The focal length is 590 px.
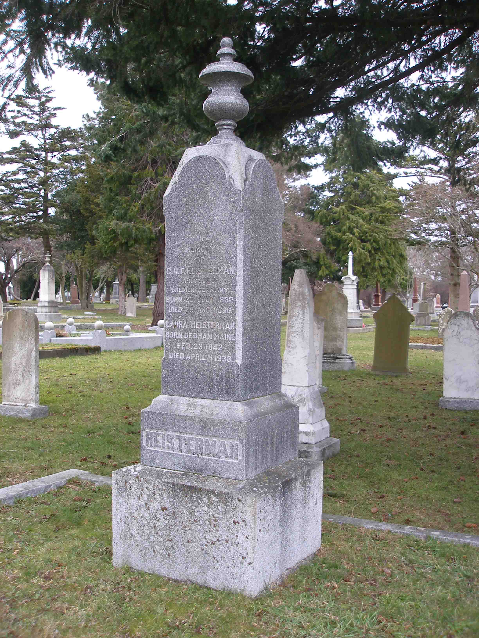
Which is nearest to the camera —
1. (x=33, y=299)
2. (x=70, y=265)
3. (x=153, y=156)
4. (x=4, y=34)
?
(x=4, y=34)

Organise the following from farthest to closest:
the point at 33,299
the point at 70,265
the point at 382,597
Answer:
the point at 33,299 → the point at 70,265 → the point at 382,597

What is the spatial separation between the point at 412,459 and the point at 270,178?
13.2 feet

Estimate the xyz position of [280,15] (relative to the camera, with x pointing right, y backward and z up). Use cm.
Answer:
(47, -666, 343)

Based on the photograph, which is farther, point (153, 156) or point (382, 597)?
point (153, 156)

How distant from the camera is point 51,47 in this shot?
21.2ft

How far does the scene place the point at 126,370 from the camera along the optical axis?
42.8ft

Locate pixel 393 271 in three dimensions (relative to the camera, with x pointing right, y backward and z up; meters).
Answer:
(11.35, -43.47, 3.52)

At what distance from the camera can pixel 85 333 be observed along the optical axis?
67.3 ft

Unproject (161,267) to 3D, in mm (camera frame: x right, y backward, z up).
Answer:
(-3312, -25000, 2198)

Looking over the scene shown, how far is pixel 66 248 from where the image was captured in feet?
125

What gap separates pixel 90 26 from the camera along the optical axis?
6664 mm

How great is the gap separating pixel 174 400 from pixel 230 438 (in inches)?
20.7

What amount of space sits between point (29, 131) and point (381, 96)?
110 ft

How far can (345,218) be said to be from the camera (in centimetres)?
4297

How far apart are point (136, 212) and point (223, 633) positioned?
74.2 ft

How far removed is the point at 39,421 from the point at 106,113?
20.5 metres

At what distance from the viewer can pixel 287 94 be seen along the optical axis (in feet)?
26.4

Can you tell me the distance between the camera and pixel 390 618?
322 centimetres

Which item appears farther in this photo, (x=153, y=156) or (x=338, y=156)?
(x=153, y=156)

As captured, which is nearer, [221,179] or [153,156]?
[221,179]

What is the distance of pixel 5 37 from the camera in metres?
5.95

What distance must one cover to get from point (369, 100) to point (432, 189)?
18468mm
